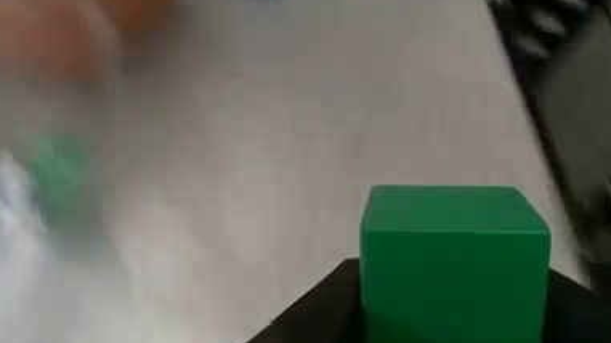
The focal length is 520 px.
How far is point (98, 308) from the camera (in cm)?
24.3
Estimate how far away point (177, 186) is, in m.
0.29
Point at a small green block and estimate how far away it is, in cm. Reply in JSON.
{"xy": [456, 239], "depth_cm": 7.9}
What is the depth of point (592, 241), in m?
0.36
